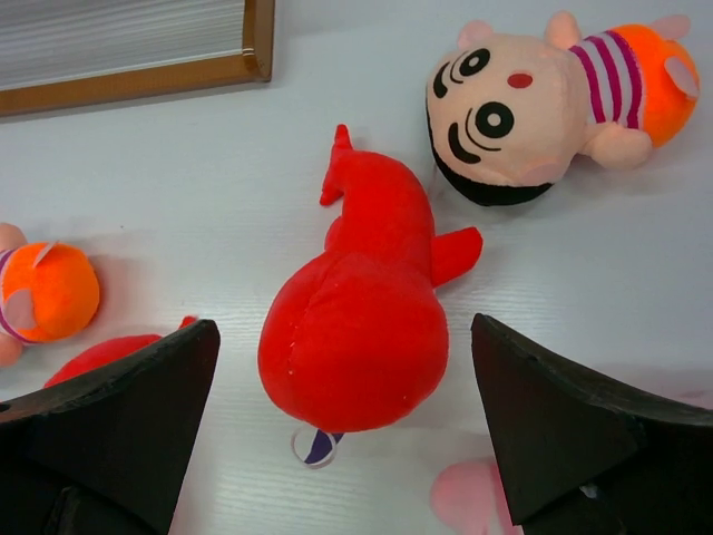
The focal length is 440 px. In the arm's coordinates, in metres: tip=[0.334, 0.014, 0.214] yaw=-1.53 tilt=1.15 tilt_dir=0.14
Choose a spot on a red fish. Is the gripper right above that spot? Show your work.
Red fish: at (352, 351)
Where the gripper would land: (387, 349)
Gap right in the image ~ -0.018 m
Gap up in the image ~ -0.001 m
Image right, in the arm's axes = (cos(yaw), sin(yaw)) = (cos(-1.53), sin(-1.53)) = (0.041, -0.999)
Image up, in the arm's axes = (-sin(yaw), cos(yaw)) = (0.999, 0.041)
Move = gap right * image right + gap up * image up = -0.018 * (0.041, -0.999) + (-0.001) * (0.999, 0.041) = (-0.002, 0.018) m
New position = tip + move = (0.334, 0.014) + (-0.002, 0.018) = (0.332, 0.032) m
Distance to move = sqrt((-0.002)**2 + 0.018**2) = 0.018 m
Lined up (within 0.02 m)? 0.018 < 0.02, so yes
